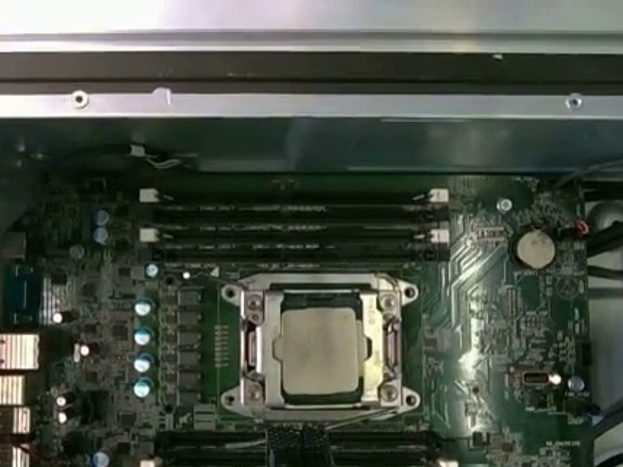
### Let me know the depth of the cpu at [324, 350]. Use inches. Round it. Tell me briefly.
12 inches from the camera.

### Give me the range from the camera to point [408, 84]. Use inches. Round it. Tell me briefly.
Depth: 6 inches.

### Point [569, 36] is how far from the camera (inches)? Round it. Tell me briefly.
14 inches from the camera.

### Which has more distance from the camera: point [607, 116] or point [604, 161]? Tell me briefly.
Point [604, 161].

### What's the as-the-crow-flies distance from the cpu at [324, 350] to point [202, 421] (inches)? Round it. Tell me briefly.
Somewhere around 3 inches.

### What depth would a depth sensor at the camera report for point [214, 315] (inches)? Round it. Tell me briefly.
Estimated at 12 inches.

### Give the 3D distance separating point [569, 36] and point [359, 354]. Use inches. Round it. Tell me briefly.
~9 inches

